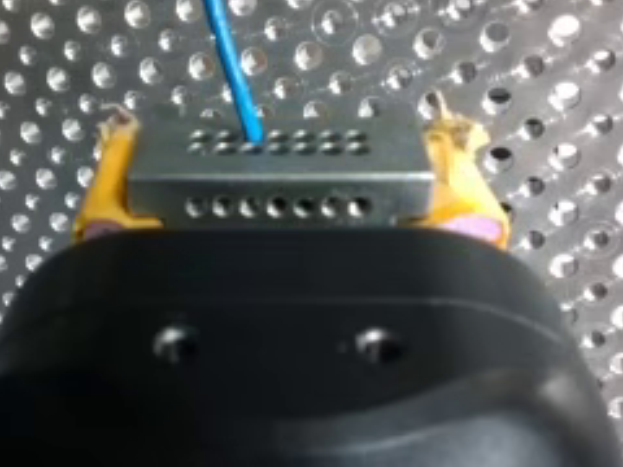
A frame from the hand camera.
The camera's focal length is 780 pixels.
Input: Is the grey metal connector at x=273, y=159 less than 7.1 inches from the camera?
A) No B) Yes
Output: B)
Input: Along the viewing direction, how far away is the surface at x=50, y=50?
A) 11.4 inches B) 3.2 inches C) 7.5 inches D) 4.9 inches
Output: A)
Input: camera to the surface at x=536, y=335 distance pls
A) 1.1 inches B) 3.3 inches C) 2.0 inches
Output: B)
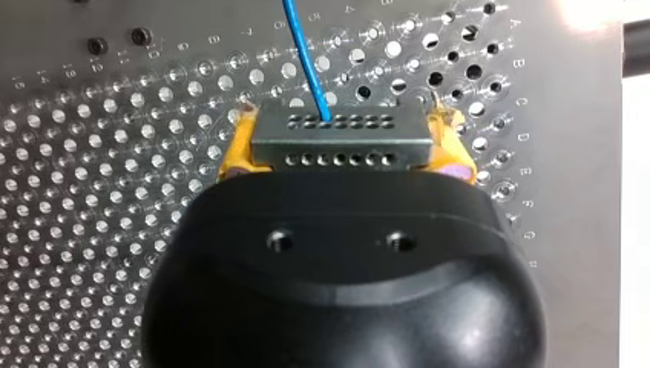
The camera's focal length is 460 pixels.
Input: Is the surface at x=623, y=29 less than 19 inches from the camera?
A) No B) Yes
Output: B)
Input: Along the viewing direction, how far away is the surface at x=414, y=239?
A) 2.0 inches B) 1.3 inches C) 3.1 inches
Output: C)
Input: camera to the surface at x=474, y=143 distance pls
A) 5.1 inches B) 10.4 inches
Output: B)
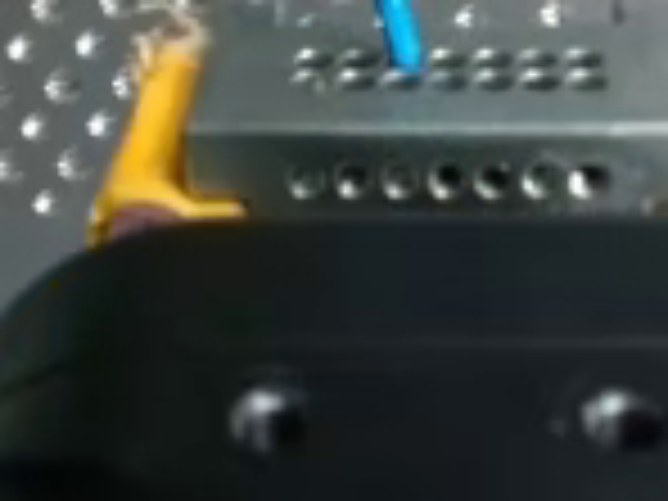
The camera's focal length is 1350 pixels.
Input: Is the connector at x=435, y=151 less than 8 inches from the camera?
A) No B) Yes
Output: B)
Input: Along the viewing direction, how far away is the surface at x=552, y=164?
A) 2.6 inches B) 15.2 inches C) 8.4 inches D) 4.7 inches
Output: D)
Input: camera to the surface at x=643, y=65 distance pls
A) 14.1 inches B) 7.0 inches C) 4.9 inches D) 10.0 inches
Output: C)
